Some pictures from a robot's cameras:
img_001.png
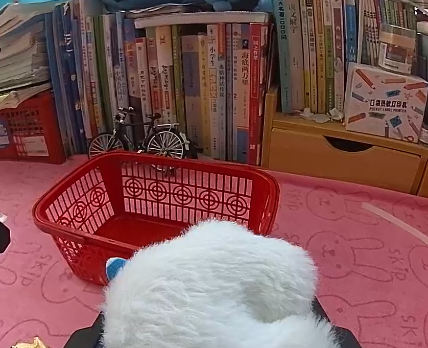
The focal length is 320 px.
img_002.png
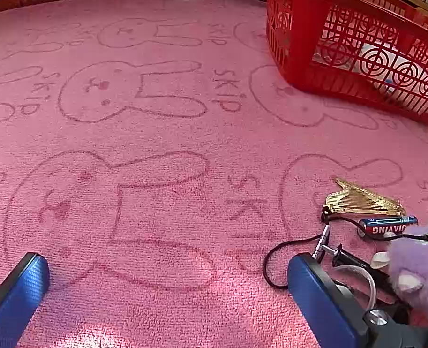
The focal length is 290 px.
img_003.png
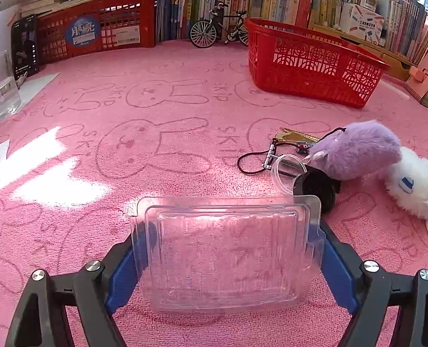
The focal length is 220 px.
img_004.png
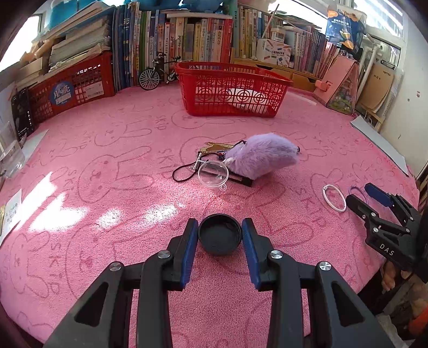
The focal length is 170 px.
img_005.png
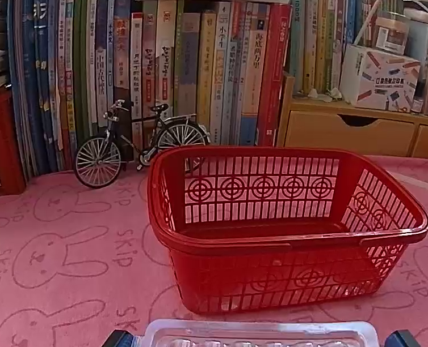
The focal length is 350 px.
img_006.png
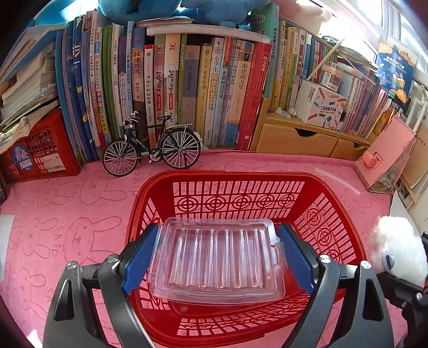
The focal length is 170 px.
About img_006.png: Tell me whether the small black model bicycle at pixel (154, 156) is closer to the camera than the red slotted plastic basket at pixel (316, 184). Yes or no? no
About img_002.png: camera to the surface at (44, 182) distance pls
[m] ~0.128 m
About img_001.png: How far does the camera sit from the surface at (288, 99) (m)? ~0.465 m
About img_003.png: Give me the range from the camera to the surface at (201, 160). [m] ~0.170 m
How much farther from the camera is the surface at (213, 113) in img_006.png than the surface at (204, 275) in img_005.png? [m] 0.078 m
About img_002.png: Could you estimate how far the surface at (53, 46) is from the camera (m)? ~0.221 m
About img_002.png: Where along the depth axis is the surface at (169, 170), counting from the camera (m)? ~0.144 m
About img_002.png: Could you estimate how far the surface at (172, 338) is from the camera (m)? ~0.095 m
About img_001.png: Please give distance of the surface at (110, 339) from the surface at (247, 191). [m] ~0.266 m
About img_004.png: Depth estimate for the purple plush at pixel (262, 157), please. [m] ~0.126 m
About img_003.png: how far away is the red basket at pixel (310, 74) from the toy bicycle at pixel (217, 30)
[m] ~0.283 m
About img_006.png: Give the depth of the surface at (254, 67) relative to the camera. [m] ~0.224 m
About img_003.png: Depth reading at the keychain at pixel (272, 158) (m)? ~0.173 m
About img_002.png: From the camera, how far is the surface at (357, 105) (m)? ~0.211 m
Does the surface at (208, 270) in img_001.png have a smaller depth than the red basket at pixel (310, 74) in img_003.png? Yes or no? yes
